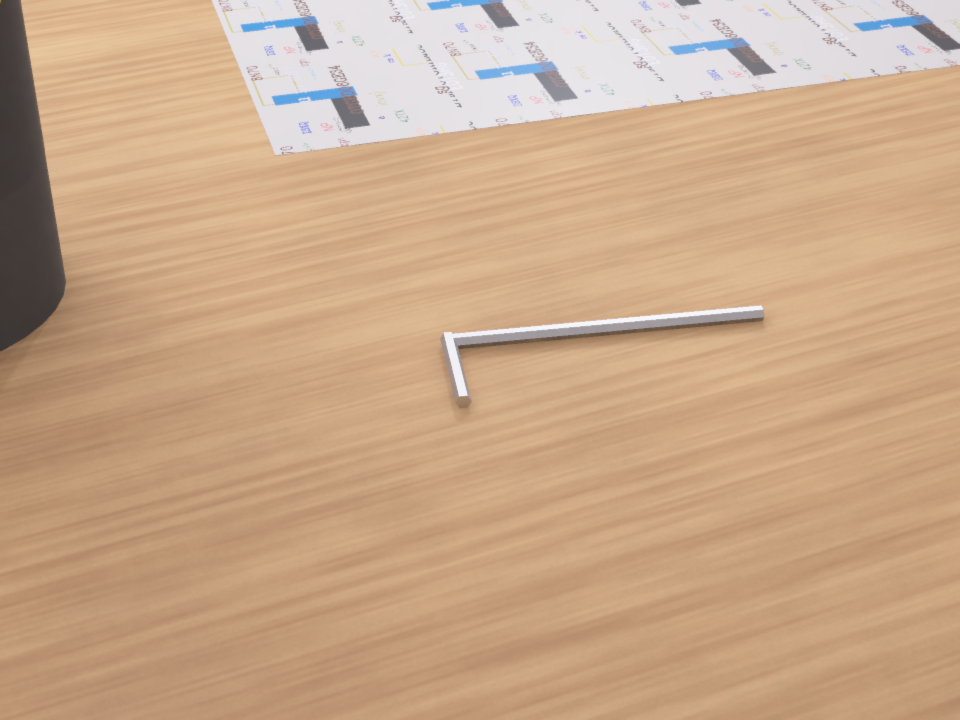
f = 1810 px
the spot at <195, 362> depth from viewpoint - 0.463 m
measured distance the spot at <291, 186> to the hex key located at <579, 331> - 0.126 m
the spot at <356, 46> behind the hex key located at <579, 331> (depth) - 0.180 m
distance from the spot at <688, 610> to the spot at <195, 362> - 0.155 m
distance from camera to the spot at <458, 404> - 0.441 m
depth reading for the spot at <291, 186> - 0.550 m
